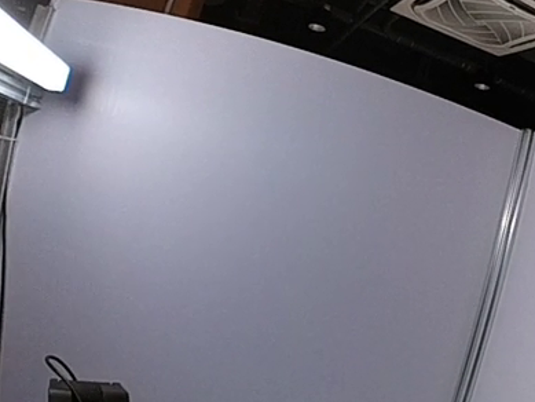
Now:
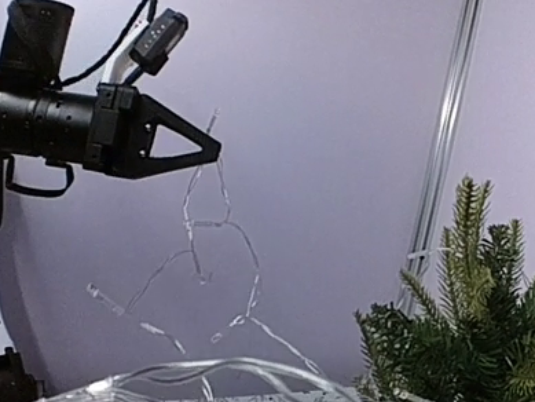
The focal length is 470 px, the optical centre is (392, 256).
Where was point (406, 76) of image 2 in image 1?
[453, 246]
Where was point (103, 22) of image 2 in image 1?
[172, 213]
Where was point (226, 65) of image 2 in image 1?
[280, 249]
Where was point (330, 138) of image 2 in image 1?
[377, 309]
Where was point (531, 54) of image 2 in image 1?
out of view
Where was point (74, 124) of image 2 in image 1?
moved
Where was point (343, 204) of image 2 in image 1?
[388, 364]
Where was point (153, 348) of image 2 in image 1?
out of view
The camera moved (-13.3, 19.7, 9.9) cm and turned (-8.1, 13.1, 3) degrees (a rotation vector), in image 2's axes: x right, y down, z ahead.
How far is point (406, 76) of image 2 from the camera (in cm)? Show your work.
In image 1: (453, 246)
Lens distortion: too large to triangulate
Depth by eye ~ 90.0 cm
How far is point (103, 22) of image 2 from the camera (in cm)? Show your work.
In image 1: (172, 213)
Lens distortion: too large to triangulate
Depth by eye ~ 55.3 cm
